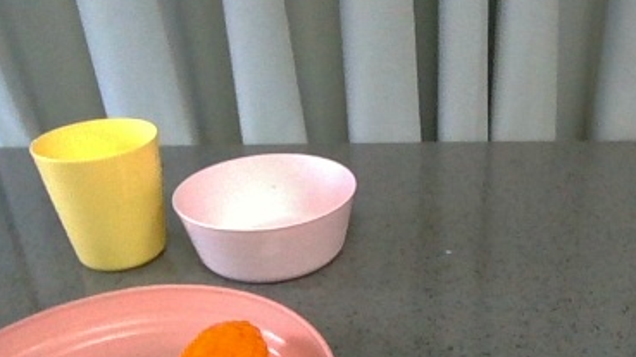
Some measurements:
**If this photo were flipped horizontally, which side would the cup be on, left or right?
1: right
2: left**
1

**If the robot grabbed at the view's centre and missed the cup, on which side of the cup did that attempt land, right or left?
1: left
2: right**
2

